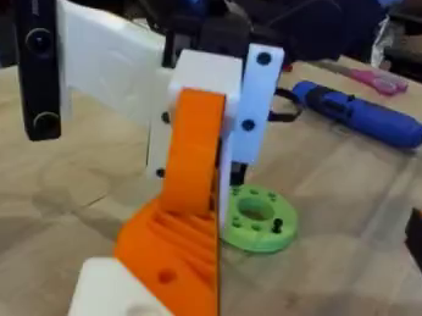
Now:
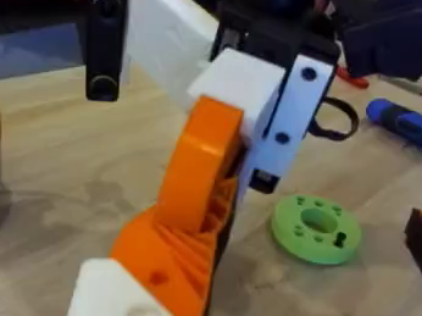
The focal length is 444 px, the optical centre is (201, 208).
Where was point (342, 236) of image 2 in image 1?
[278, 222]
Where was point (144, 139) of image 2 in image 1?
[70, 143]
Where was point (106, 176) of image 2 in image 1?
[32, 186]
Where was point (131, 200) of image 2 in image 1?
[60, 209]
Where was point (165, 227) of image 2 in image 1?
moved
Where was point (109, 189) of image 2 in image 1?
[35, 200]
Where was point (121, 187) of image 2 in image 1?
[49, 196]
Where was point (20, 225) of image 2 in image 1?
out of view
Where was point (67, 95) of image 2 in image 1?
out of view
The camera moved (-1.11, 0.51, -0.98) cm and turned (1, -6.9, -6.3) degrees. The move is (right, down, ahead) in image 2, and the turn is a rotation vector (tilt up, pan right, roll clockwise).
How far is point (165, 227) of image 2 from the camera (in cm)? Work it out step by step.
Match in image 1: it moved, so can't triangulate
Depth ≈ 16.4 cm
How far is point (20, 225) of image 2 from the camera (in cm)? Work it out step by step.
Match in image 1: out of view, so can't triangulate
Depth ≈ 39.3 cm
